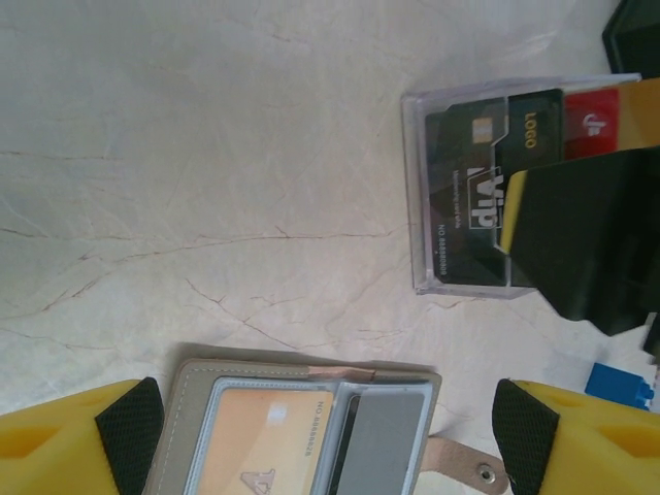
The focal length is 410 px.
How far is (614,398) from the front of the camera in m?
0.366

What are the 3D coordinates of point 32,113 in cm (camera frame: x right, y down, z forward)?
(-8.6, -4.0, 11.8)

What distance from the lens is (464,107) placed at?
7.66 inches

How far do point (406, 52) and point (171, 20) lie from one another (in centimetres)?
11.5

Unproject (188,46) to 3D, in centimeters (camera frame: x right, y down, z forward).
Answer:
(-4.8, -7.1, 14.1)

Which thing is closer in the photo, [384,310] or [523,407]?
[523,407]

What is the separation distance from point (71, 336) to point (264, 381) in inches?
2.85

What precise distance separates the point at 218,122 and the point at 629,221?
144 millimetres

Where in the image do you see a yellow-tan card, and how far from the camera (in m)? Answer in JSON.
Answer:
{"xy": [263, 442], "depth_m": 0.167}

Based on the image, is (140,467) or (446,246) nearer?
(140,467)

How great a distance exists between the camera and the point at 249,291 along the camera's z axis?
16.6 cm

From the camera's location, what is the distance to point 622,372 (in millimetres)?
369

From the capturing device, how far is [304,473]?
0.594 feet

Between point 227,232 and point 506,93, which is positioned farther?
point 506,93

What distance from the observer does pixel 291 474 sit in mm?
177

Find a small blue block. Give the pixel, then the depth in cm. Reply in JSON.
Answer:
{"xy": [618, 384], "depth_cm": 36.8}

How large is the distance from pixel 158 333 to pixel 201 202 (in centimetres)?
5.0

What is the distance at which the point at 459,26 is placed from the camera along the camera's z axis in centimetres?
22.2

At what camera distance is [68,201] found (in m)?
0.126
